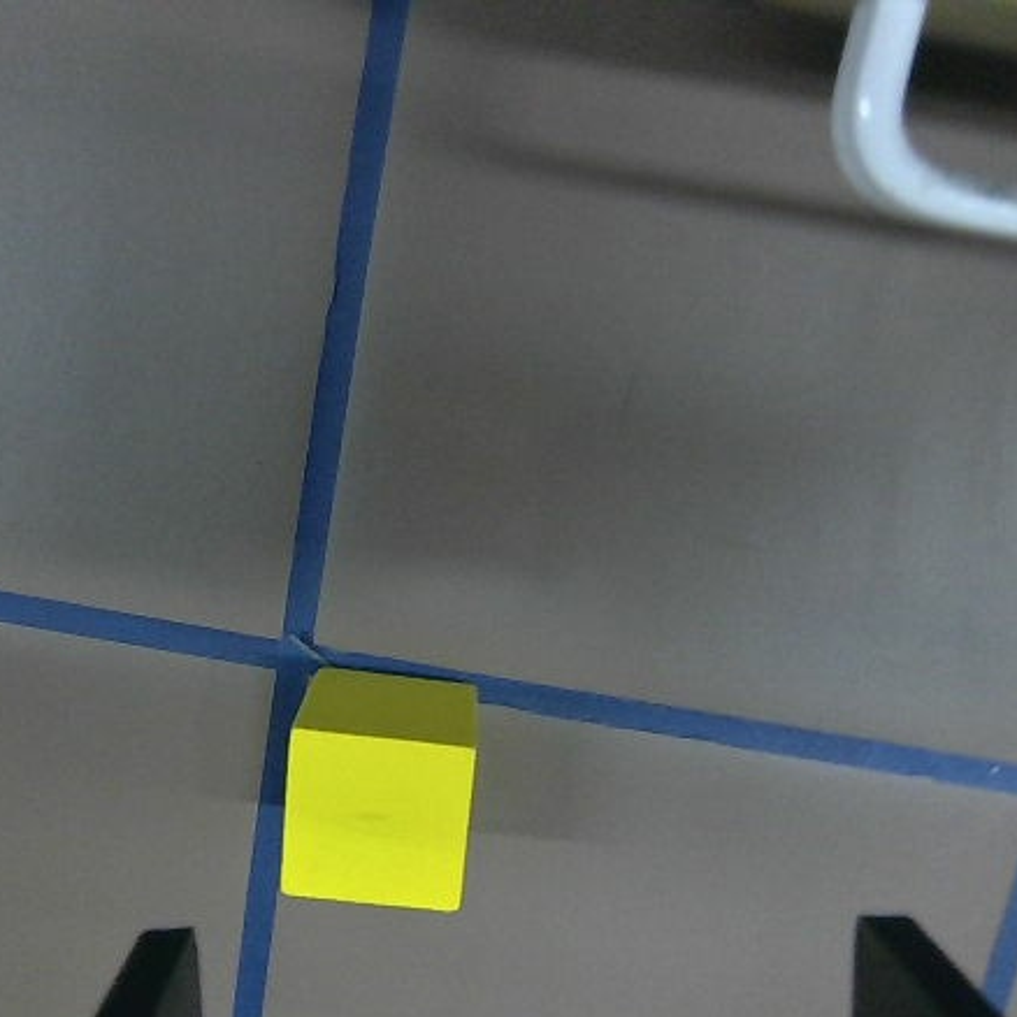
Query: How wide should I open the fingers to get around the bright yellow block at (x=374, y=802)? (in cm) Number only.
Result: 5.1
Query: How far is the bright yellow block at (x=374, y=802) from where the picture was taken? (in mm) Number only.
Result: 294
